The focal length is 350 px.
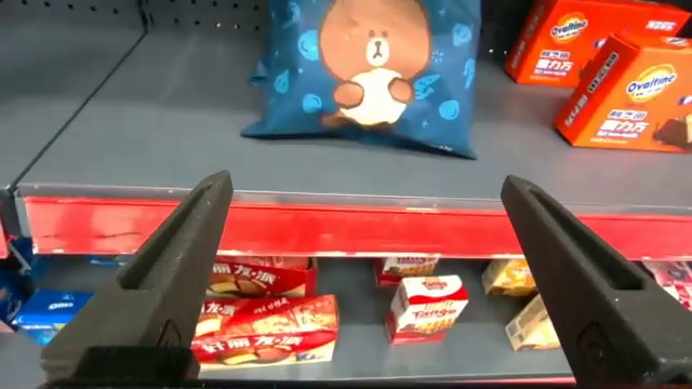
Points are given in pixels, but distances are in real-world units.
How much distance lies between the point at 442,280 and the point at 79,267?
63.4 cm

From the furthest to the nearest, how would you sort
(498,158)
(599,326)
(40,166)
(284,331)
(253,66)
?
(284,331) > (253,66) > (498,158) > (40,166) > (599,326)

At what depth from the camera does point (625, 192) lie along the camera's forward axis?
0.310 m

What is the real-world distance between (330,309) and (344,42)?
392 mm

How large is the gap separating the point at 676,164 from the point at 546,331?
13.80 inches

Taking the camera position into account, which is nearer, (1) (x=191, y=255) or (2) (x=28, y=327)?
(1) (x=191, y=255)

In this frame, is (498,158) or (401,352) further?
(401,352)

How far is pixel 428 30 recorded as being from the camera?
0.262m

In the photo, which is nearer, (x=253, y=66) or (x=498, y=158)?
(x=498, y=158)

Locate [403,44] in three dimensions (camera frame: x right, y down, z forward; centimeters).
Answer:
(4.4, -11.0, 26.1)

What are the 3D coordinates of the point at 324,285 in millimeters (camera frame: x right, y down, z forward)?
(-37, 174, 666)

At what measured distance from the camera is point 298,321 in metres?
0.512

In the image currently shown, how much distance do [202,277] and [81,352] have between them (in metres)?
0.035

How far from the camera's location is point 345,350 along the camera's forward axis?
23.50 inches

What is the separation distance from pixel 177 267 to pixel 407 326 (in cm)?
55.4

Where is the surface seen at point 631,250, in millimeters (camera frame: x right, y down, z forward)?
(254, 50, 310)

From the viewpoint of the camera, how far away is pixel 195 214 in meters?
0.098

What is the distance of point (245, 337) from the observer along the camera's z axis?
49.6cm

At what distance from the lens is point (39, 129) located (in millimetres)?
284

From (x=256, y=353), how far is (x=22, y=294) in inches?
14.61

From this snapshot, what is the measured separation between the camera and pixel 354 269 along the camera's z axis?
0.696m

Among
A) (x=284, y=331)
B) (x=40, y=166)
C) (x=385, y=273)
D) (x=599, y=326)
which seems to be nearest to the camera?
(x=599, y=326)

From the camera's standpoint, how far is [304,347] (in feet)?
1.766
